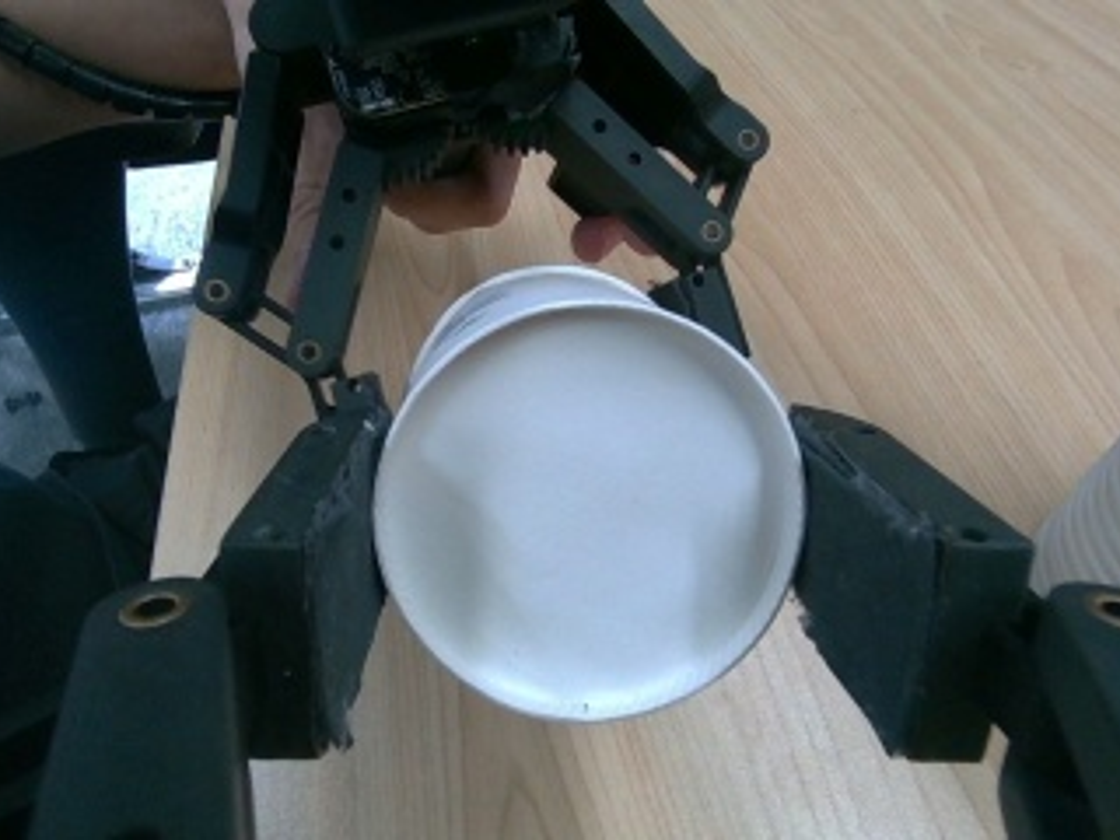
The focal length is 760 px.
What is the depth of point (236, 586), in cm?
6.8
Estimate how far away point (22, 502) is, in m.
0.313
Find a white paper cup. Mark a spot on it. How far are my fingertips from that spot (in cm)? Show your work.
Where the fingertips would meet: at (576, 463), depth ≈ 11.2 cm
White paper cup: at (586, 491), depth ≈ 8.8 cm
Ahead = object depth - fingertip depth = 8.8 - 11.2 = -2.4 cm
Right of the fingertips ≈ -0.1 cm
Down from the fingertips ≈ 0.2 cm
Distance = √(ahead² + right² + down²) = √((-2.4)² + (-0.1)² + 0.2²) = 2.4 cm
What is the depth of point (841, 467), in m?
0.085
